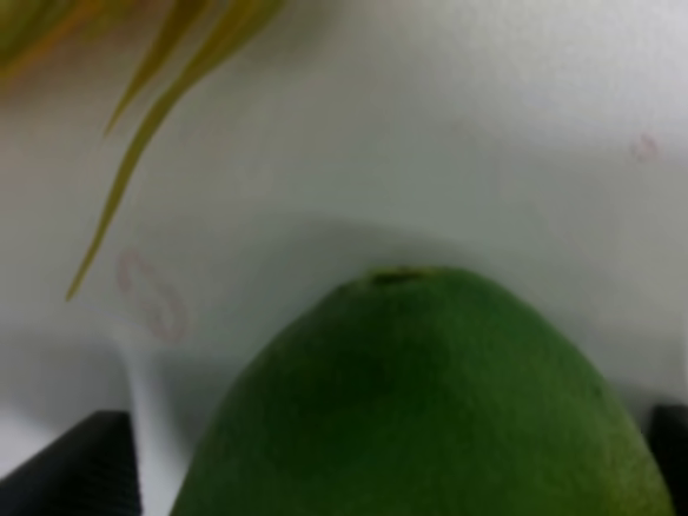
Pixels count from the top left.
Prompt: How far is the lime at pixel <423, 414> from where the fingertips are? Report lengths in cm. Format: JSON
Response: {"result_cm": 4.0}

